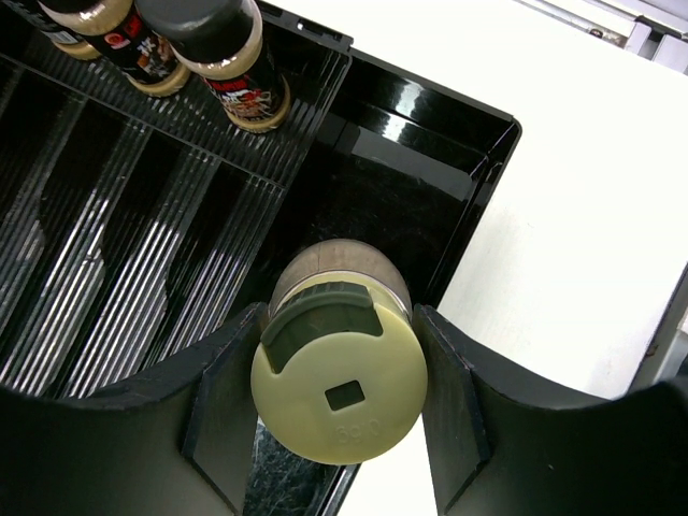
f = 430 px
Operator: Jaw opening for the pale-yellow-capped jar seen at x=341, y=388?
1) 0.042 meters
2) 0.063 meters
3) 0.094 meters
Robot: 1) 0.042 meters
Operator: What distance is the pale-yellow-capped jar seen at x=341, y=388 from the camera at?
1) 0.026 meters
2) 0.053 meters
3) 0.104 meters
Robot: 3) 0.104 meters
